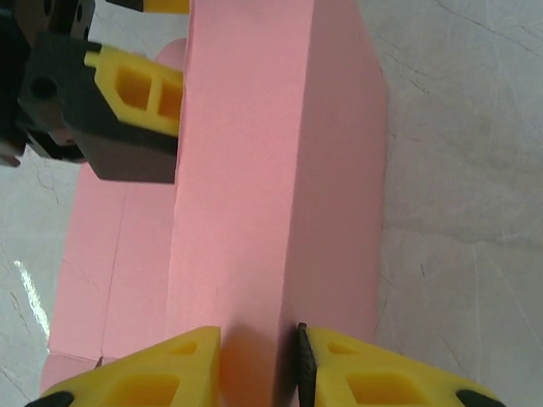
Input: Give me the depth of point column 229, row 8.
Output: 104 millimetres
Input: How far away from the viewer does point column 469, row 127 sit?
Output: 173 millimetres
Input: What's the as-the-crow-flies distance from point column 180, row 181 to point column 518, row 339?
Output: 138 millimetres
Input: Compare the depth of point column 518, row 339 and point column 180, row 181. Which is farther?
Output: point column 518, row 339
